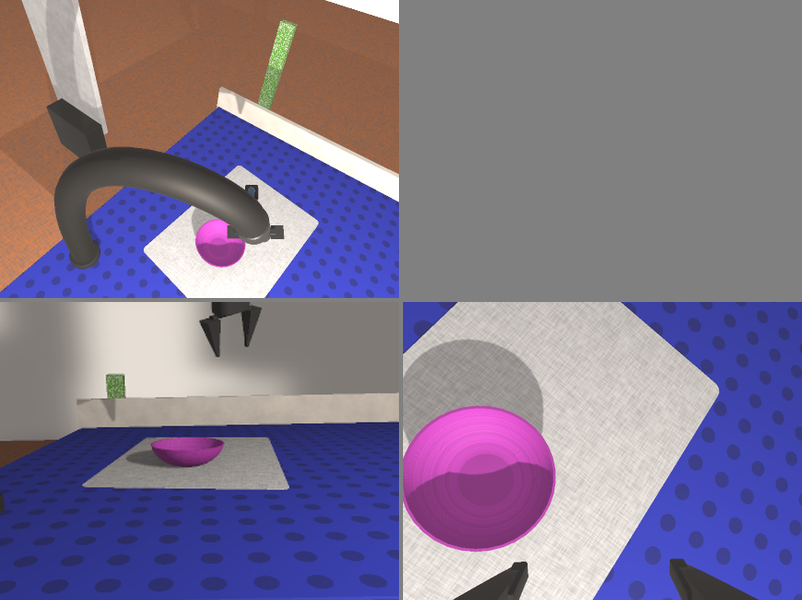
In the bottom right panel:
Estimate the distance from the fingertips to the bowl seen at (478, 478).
258 mm
